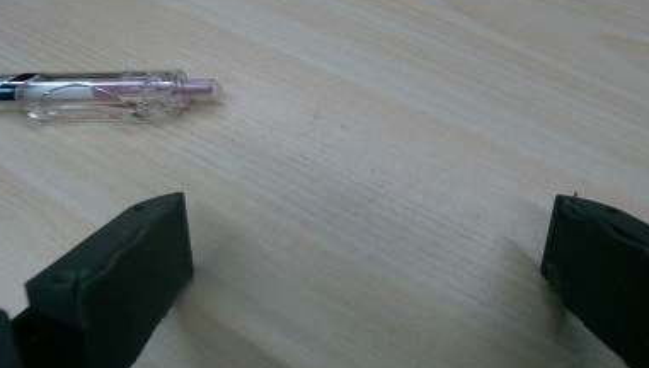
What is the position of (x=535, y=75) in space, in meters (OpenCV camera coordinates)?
(0.074, -0.038, 0.126)

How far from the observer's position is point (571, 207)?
0.246ft

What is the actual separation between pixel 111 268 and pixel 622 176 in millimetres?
134

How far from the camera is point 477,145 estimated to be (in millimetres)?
114

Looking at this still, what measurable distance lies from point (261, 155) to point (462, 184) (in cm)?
6.0

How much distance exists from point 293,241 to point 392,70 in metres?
0.07

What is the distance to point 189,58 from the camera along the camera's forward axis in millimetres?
132

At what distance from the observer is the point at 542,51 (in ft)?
0.43

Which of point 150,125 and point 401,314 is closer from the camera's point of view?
point 401,314

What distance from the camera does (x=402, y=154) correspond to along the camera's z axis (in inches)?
4.43

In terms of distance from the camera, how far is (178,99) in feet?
0.38

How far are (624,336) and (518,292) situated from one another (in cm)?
3.0

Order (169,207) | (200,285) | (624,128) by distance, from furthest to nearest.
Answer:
(624,128)
(200,285)
(169,207)

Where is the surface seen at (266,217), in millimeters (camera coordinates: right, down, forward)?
(-16, 9, 104)

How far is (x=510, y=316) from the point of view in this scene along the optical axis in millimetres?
91

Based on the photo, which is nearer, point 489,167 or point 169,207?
point 169,207

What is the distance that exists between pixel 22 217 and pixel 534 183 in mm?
147

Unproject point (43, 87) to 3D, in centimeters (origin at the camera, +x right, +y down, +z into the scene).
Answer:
(-8.5, -2.9, 11.4)

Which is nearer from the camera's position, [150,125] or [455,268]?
[455,268]

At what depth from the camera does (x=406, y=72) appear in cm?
12.7

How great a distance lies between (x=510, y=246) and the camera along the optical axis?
99mm

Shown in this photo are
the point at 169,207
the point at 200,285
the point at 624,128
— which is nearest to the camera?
the point at 169,207
